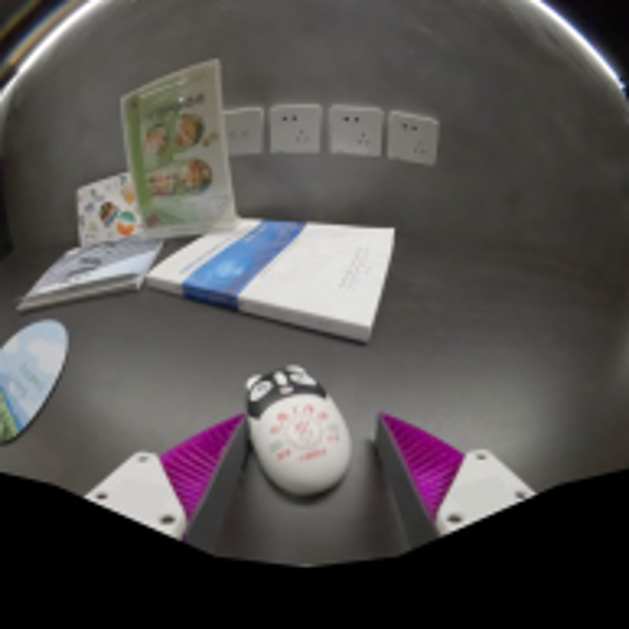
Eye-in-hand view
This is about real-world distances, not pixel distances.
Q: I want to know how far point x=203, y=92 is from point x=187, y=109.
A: 39 millimeters.
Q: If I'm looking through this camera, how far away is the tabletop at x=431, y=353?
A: 265 millimeters.
